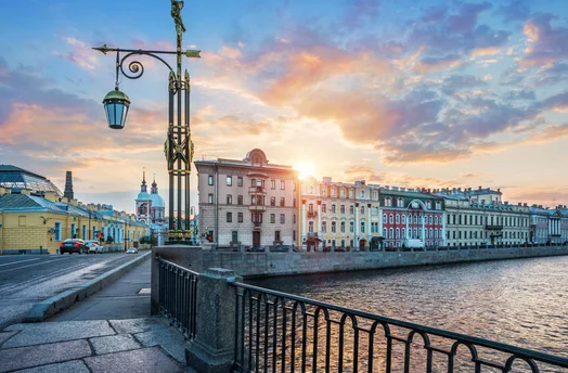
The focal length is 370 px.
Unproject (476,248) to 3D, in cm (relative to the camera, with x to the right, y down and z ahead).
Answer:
(3370, 1095, 6462)

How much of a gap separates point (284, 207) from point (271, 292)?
5277 cm

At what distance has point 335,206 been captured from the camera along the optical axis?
60332mm

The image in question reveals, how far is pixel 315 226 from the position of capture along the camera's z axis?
5802cm

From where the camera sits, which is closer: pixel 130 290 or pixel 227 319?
pixel 227 319

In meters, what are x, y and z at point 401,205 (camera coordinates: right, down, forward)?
(21.56, 3.51, 67.91)

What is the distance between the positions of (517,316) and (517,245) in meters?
70.8

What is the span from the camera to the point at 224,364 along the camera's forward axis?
415cm

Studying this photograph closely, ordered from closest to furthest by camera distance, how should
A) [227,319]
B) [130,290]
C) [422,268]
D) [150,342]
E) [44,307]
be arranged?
[227,319] → [150,342] → [44,307] → [130,290] → [422,268]

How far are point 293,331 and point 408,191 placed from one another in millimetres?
73852

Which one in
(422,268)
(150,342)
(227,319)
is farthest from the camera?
(422,268)

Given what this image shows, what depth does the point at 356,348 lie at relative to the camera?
3.20 meters

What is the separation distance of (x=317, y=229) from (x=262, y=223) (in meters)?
9.05

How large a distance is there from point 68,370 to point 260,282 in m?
30.2

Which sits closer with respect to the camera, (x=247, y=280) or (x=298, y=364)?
(x=298, y=364)

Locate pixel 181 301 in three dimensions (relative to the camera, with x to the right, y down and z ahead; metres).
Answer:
(-1.57, 1.78, 5.74)

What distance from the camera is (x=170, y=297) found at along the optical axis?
6256mm

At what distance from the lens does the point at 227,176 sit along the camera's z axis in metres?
52.1

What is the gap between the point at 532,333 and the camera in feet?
51.3

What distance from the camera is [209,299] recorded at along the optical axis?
14.0 feet

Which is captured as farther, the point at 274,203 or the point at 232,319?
the point at 274,203

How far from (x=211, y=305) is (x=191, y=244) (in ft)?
10.5

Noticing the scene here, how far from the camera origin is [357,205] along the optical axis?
205ft
